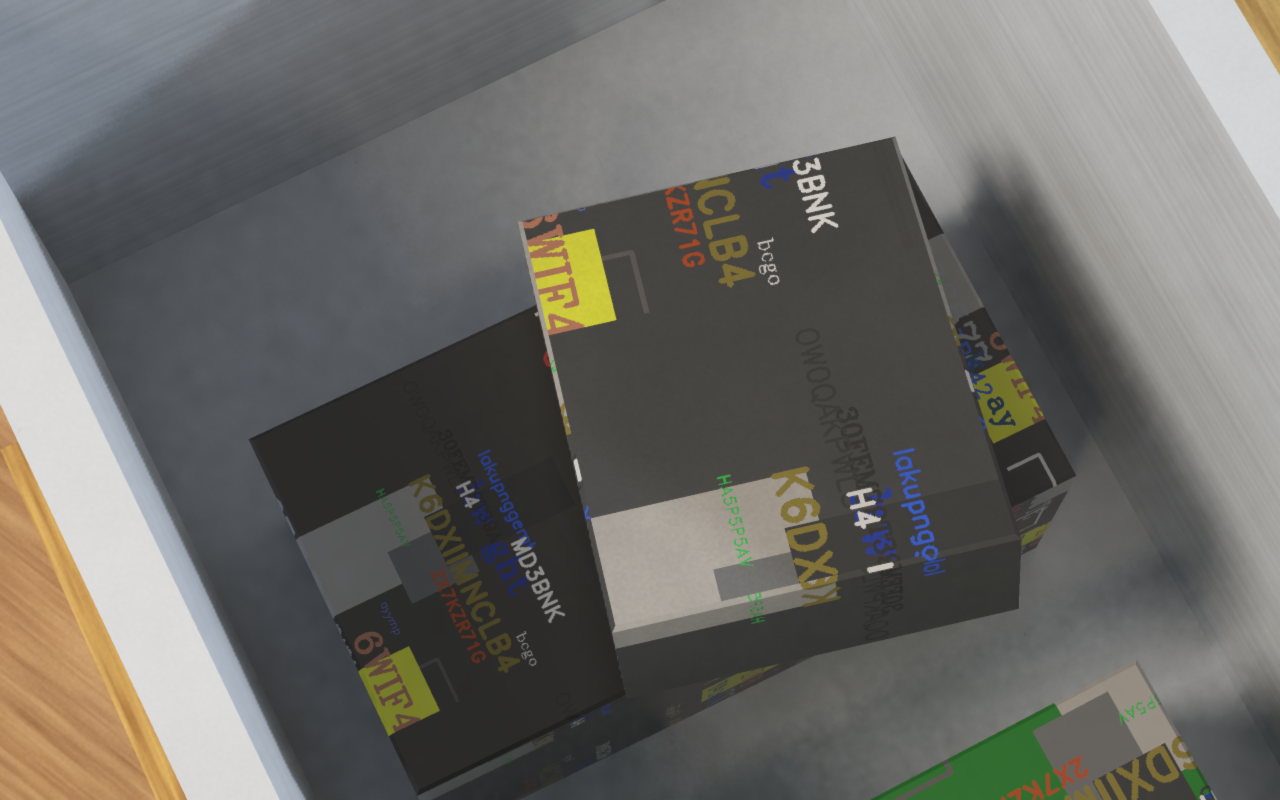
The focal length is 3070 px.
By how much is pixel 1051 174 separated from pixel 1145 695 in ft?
0.329

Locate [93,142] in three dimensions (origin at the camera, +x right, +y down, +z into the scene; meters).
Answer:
(-0.105, -0.049, 0.587)

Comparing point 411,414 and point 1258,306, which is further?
point 411,414

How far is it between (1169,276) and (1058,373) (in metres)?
0.102

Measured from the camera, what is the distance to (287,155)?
0.640m

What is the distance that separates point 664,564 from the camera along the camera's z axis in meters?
0.519

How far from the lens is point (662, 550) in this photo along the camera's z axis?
0.520 m

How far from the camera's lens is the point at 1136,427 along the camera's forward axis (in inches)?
23.73

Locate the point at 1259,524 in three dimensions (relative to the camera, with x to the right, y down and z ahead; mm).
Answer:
(112, 23, 556)

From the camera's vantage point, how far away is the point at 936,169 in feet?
2.143

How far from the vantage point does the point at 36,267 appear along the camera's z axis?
52.3cm

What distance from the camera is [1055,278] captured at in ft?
1.995

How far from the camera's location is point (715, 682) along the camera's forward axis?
1.956 feet

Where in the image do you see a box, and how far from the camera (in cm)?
(770, 418), 53.1 cm

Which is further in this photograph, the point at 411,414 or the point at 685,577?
the point at 411,414

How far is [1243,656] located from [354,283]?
19.9 cm

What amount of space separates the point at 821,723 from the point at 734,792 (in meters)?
0.023
